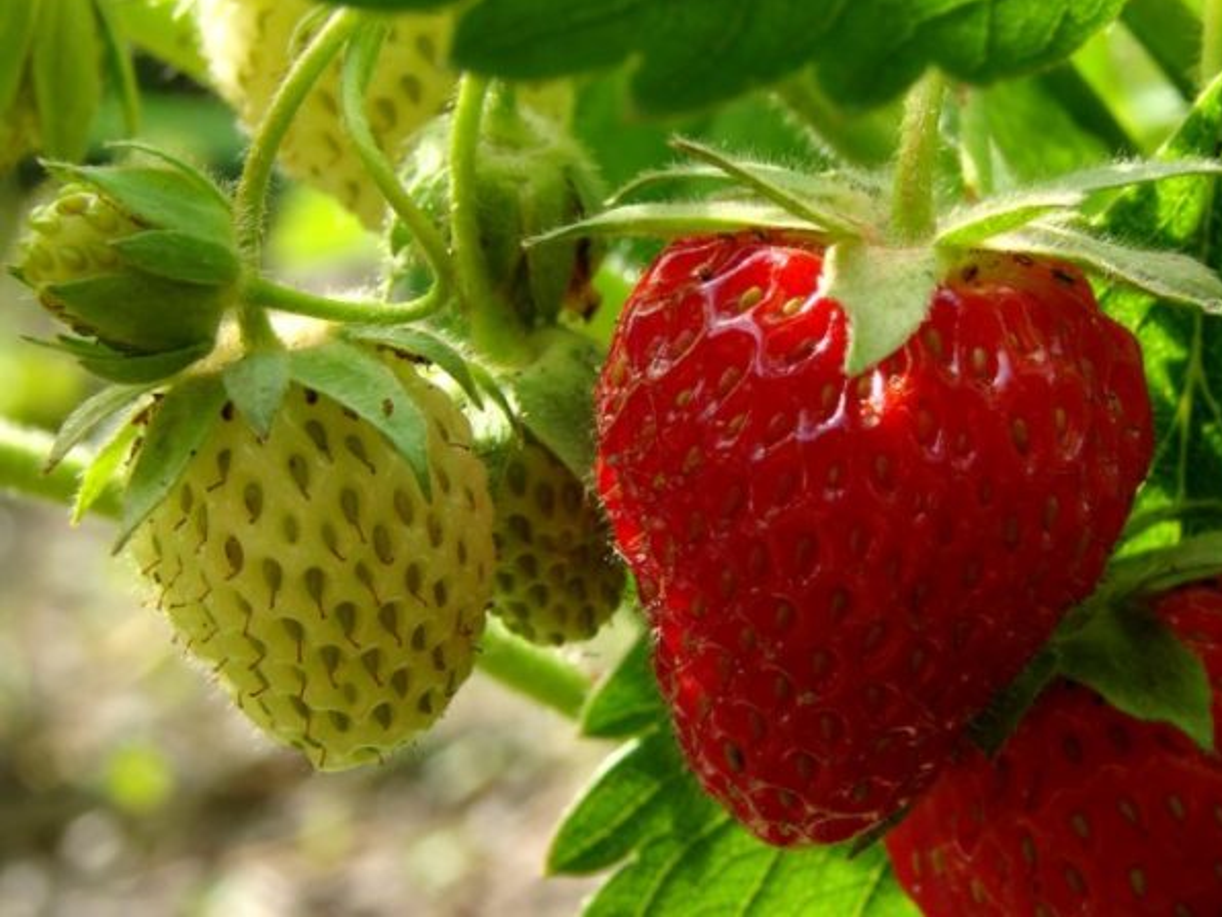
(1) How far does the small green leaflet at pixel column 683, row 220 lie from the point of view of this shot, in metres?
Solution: ~0.201 metres
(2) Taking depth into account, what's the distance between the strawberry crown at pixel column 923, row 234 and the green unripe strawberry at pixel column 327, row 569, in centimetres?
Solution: ~4.0 centimetres
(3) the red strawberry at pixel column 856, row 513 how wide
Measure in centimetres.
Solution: ~3.3 centimetres
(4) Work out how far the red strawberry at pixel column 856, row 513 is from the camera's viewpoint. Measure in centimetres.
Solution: ~19.0 centimetres
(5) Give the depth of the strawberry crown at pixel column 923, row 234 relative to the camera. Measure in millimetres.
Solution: ~197 millimetres
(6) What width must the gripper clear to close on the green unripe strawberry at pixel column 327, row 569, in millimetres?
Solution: ~21 millimetres
